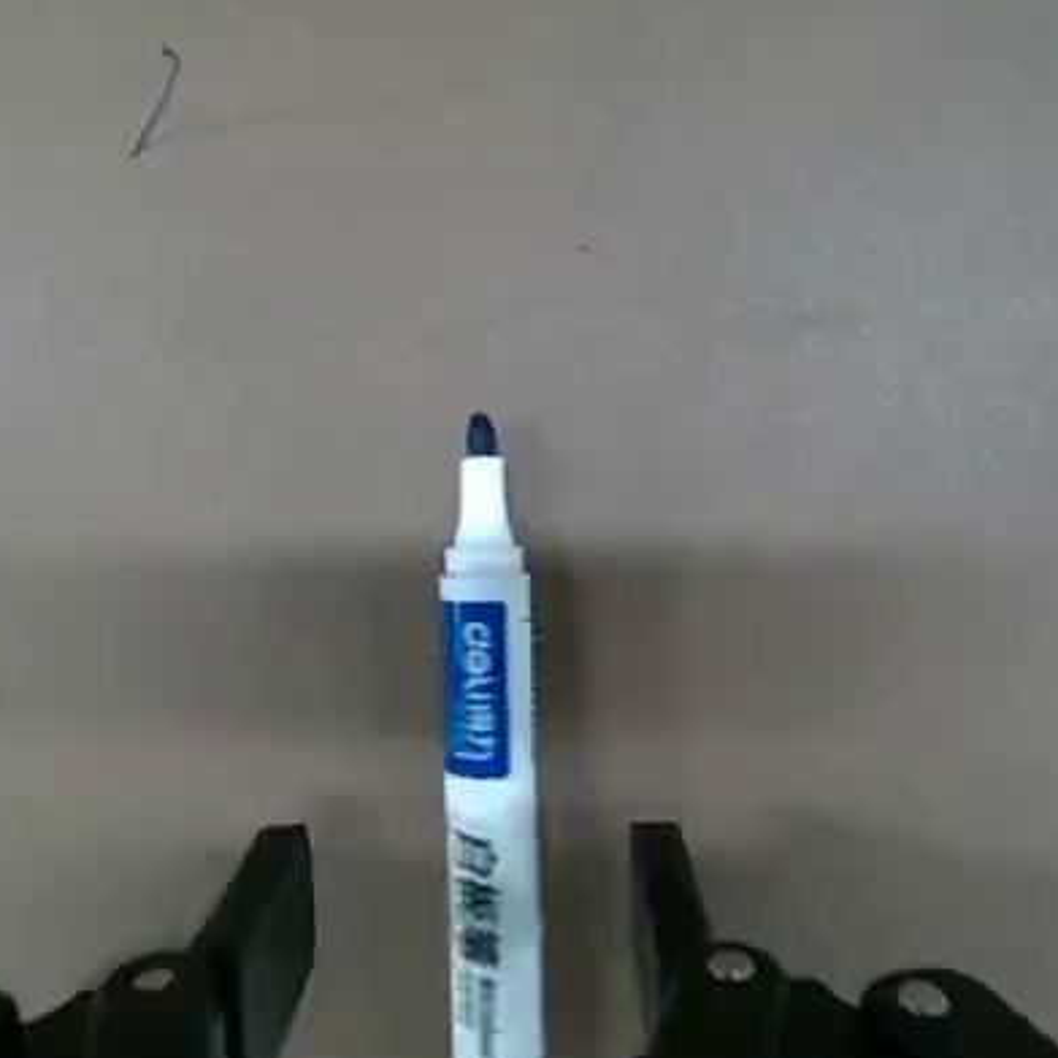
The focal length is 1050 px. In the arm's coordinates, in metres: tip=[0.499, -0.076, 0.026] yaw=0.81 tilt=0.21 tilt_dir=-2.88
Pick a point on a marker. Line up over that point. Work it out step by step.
Marker: pixel (488, 734)
Spot straight below the gripper: (476, 864)
Gap right in the image ≈ 0.002 m
Gap up in the image ≈ 0.020 m
Image right, in the arm's axes = (cos(yaw), sin(yaw)) = (cos(0.81), sin(0.81)) = (0.689, 0.724)
Image up, in the arm's axes = (-sin(yaw), cos(yaw)) = (-0.724, 0.689)
Move = gap right * image right + gap up * image up = 0.002 * (0.689, 0.724) + 0.020 * (-0.724, 0.689) = (-0.013, 0.015) m
Target = tip + move = (0.499, -0.076) + (-0.013, 0.015) = (0.486, -0.061) m
Length of the move = sqrt((-0.013)^2 + 0.015^2) = 0.01985 m
Lined up before the move (within 0.02 m)? 0.01985 < 0.02, so yes
